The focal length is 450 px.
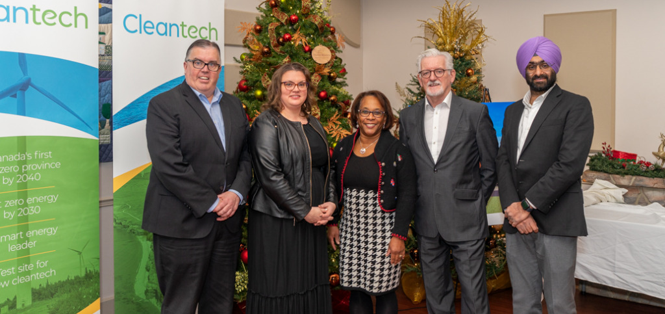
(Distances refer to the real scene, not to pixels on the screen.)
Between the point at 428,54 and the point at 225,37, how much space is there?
123 inches

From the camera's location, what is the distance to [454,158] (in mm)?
2461

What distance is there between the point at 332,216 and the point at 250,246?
1.55 feet

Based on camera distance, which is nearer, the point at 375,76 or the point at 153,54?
the point at 153,54

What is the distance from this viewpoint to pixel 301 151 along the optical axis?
2.41m

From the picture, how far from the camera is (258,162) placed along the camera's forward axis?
7.82ft

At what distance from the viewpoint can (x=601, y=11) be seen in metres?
5.11

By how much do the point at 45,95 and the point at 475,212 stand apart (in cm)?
234

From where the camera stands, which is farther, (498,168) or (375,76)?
(375,76)

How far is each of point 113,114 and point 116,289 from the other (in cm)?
110

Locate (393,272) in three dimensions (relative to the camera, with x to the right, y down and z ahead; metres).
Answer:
(0.34, 0.65, 2.55)

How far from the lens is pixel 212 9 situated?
3131mm

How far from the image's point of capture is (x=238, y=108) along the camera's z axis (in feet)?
8.35

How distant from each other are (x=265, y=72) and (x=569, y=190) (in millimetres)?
2218

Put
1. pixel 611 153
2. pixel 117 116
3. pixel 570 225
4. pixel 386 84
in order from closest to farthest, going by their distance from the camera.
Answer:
1. pixel 570 225
2. pixel 117 116
3. pixel 611 153
4. pixel 386 84

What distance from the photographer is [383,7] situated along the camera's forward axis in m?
6.69

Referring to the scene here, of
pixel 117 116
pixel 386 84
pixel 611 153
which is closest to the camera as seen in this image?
pixel 117 116

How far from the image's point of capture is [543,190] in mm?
2238

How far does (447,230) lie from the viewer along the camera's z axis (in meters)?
2.49

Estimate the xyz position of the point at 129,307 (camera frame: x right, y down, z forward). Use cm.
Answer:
(-131, 97, 293)

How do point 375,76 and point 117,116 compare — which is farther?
point 375,76

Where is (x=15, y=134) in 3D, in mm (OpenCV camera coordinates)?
(-1559, -109, 2240)

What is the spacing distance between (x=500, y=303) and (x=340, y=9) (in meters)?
4.34
